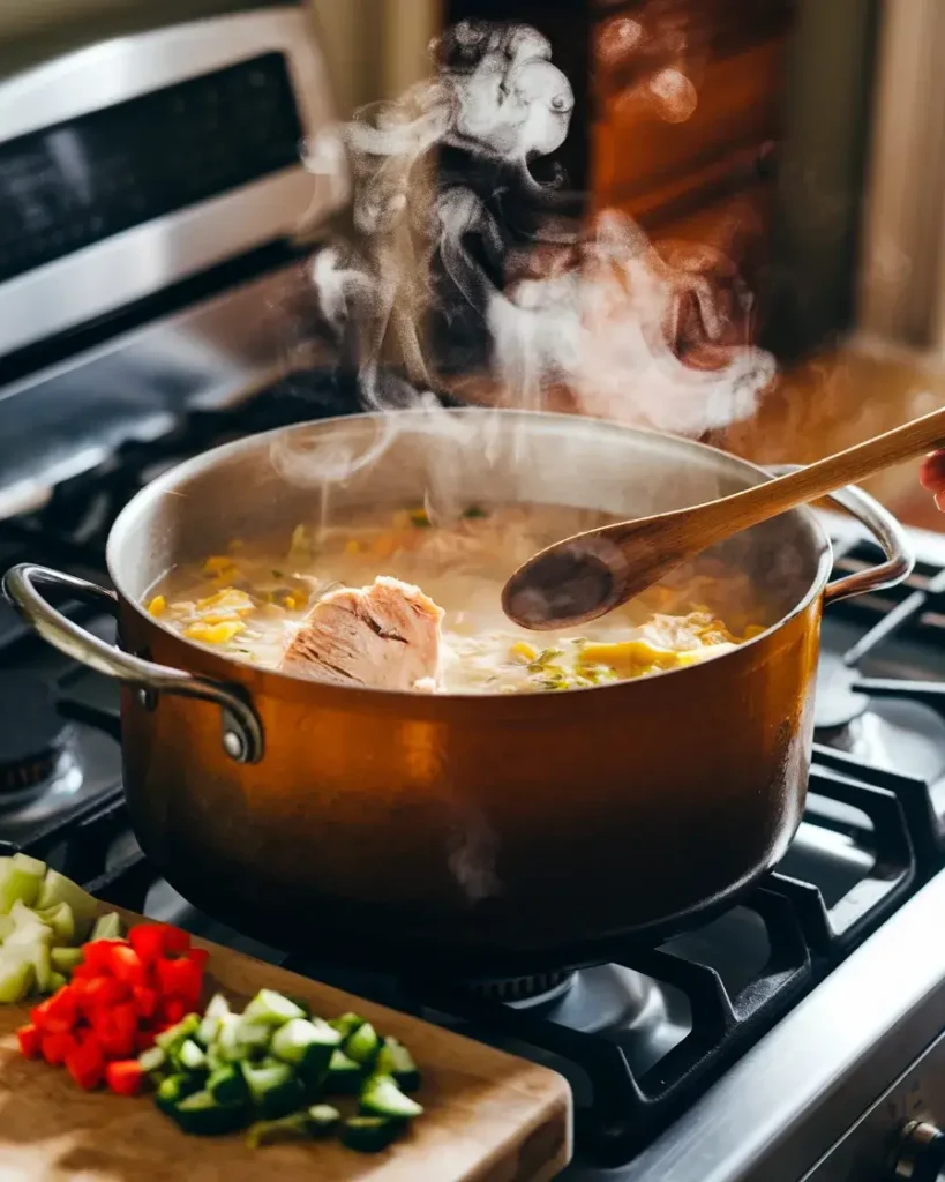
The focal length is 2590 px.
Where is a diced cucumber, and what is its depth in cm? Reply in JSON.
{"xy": [208, 1116], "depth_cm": 78.1}
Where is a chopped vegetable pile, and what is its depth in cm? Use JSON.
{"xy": [283, 1075], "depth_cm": 78.7}
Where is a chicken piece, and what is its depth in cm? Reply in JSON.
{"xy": [369, 638], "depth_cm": 92.1}
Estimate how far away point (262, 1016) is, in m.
0.81
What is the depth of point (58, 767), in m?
1.02
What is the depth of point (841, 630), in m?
1.15
